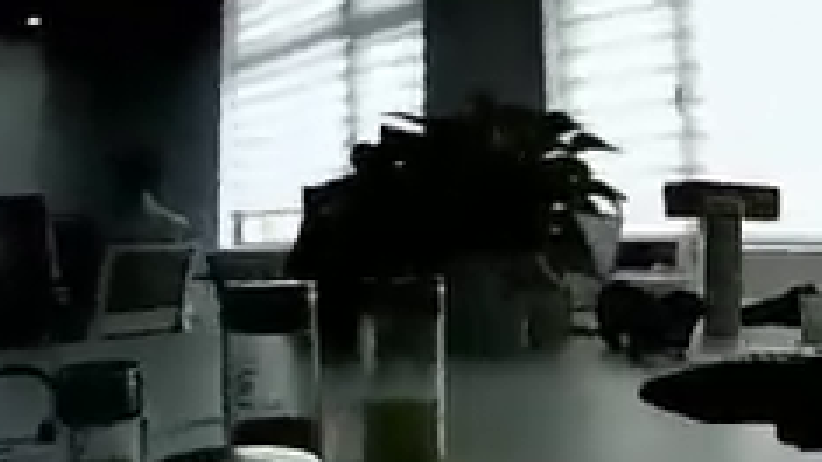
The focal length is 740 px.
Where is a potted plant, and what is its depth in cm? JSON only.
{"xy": [473, 197], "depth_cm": 101.3}
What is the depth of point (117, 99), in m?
5.149
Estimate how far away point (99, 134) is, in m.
5.051
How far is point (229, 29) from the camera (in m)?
4.325
